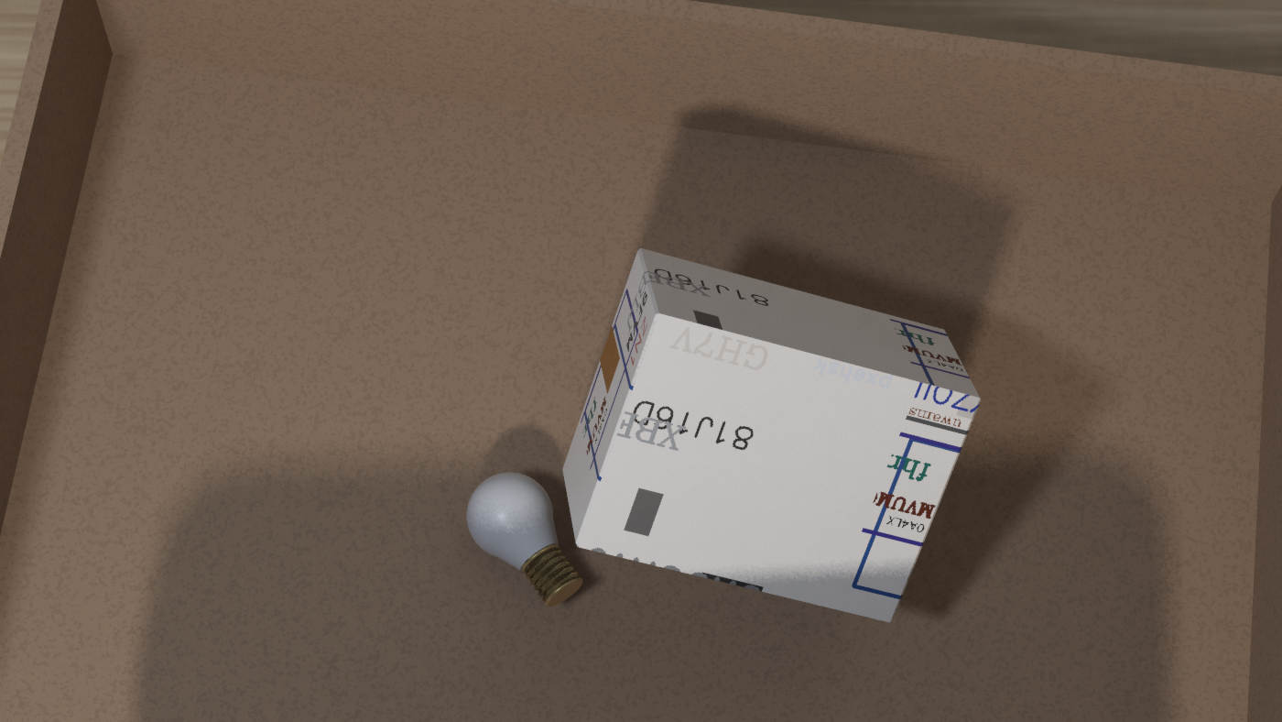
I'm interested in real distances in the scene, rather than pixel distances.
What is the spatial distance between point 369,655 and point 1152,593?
0.796 ft

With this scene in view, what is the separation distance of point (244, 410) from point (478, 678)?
0.377 ft

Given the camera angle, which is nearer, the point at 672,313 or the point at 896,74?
the point at 672,313

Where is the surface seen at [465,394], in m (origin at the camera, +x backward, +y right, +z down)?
(-0.869, -0.056, 0.011)

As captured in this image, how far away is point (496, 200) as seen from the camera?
895 millimetres

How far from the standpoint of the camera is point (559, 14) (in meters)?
0.848

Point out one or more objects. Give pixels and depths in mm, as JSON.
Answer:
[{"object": "box", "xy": [766, 437], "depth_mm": 779}]

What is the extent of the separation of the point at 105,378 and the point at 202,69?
0.114 meters

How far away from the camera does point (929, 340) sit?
2.667 ft

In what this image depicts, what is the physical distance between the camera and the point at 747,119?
2.939 ft

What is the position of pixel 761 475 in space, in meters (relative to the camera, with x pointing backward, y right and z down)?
(-0.784, 0.034, 0.033)

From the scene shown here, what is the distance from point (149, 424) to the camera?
86.2 cm

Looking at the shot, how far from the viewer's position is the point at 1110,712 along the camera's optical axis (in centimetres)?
83.5

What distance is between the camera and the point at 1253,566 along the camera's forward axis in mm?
854

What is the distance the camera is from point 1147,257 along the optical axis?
35.18 inches

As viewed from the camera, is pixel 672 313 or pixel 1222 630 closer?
pixel 672 313

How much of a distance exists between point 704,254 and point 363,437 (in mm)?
126

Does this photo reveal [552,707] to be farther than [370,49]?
No
